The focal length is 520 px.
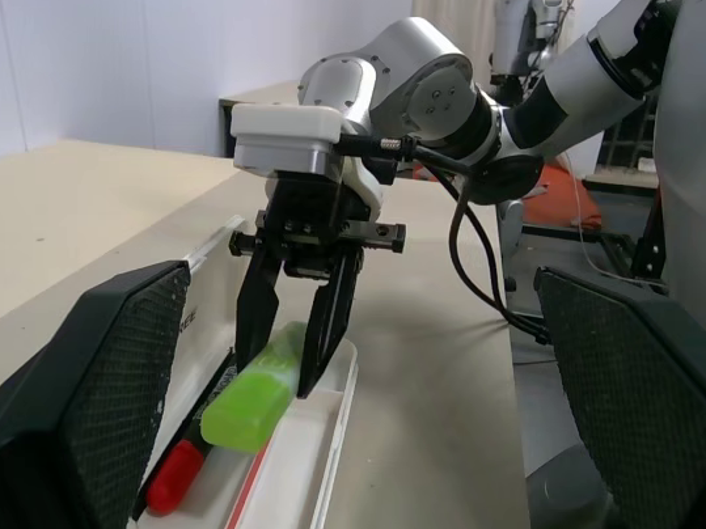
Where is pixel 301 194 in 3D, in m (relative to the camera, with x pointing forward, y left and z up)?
(0.260, 0.026, 0.035)

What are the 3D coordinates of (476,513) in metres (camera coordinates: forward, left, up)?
(0.269, -0.062, -0.128)

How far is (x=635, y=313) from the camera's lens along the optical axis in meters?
0.074

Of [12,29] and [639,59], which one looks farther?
[12,29]

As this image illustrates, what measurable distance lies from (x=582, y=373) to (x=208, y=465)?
0.236 metres

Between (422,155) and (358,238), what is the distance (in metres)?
0.057

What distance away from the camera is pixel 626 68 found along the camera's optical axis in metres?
0.362

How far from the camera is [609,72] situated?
1.208 ft

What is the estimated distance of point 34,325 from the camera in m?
0.399

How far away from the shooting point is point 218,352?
0.351 m

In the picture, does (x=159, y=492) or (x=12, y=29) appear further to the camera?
(x=12, y=29)

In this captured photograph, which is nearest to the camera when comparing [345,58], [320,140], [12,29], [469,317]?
[320,140]

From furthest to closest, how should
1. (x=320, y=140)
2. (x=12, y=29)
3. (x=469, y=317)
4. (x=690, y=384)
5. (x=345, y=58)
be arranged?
(x=12, y=29), (x=469, y=317), (x=345, y=58), (x=320, y=140), (x=690, y=384)

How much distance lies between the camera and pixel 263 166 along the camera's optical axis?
23.8 cm

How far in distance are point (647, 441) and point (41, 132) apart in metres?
1.009

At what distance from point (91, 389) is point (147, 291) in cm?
2.2

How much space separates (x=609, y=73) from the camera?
369 mm

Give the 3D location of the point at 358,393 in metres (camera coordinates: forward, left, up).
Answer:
(0.348, -0.003, -0.086)

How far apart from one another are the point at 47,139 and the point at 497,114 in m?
0.809

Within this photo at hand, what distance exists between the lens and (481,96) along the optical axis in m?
0.366

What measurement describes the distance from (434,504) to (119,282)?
9.42 inches

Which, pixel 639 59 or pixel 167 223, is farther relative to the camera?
pixel 167 223

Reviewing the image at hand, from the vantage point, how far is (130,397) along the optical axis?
0.241 ft
